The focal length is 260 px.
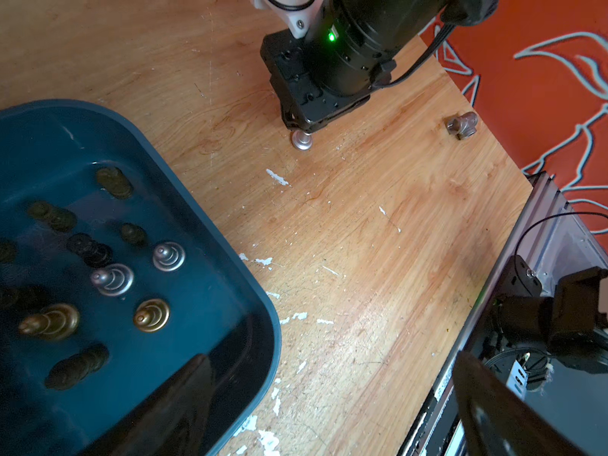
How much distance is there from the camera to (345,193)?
31.4cm

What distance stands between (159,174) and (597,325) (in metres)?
0.418

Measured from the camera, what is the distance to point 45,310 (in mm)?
203

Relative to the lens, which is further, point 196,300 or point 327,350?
point 327,350

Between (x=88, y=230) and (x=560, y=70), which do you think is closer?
(x=88, y=230)

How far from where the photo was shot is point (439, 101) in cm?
40.3

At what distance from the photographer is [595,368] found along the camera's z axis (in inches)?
9.38

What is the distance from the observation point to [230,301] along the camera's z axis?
0.824 ft

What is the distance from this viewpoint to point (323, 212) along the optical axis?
0.982ft

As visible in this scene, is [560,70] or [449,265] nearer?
[449,265]

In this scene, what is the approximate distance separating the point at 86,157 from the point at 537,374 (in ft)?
1.942

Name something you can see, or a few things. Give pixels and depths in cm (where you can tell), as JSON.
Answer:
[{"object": "bench", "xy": [355, 236], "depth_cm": 30.6}, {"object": "storage box", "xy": [20, 150]}]

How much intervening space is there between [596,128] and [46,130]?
700mm

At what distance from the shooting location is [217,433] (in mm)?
182

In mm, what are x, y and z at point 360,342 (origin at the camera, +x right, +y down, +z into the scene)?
(64, 118, 281)

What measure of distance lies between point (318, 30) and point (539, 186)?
51.5 centimetres

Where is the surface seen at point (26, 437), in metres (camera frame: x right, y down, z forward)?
(-0.185, 0.132, 0.195)

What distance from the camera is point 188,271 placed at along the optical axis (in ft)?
0.809
